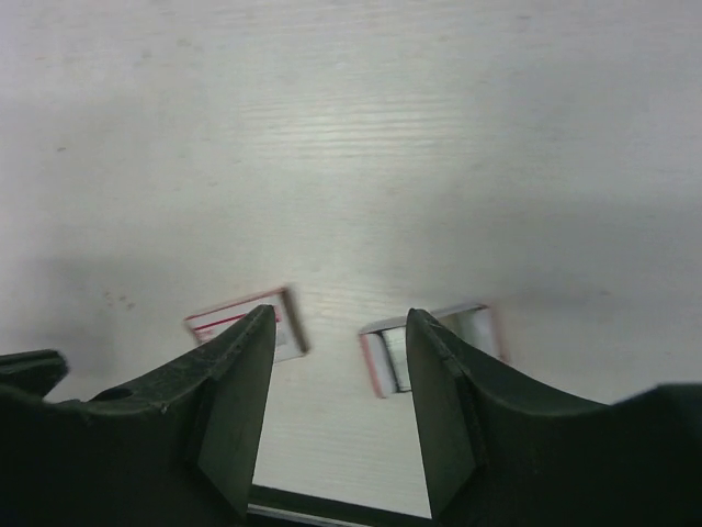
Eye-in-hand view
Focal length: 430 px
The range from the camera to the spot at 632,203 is 8.0 inches.
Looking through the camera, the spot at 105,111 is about 10.2 inches away.
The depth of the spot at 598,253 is 8.2 inches.
